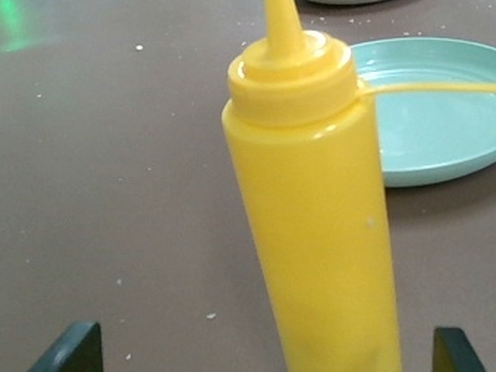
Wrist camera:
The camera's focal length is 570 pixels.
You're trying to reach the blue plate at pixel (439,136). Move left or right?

Right

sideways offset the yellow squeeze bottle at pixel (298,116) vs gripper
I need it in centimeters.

Right by 0.7 centimeters

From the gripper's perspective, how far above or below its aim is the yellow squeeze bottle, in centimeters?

Up by 6.5 centimeters

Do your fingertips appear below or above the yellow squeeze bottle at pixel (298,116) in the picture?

Below

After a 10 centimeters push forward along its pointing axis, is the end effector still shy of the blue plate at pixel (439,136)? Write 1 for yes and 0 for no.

1

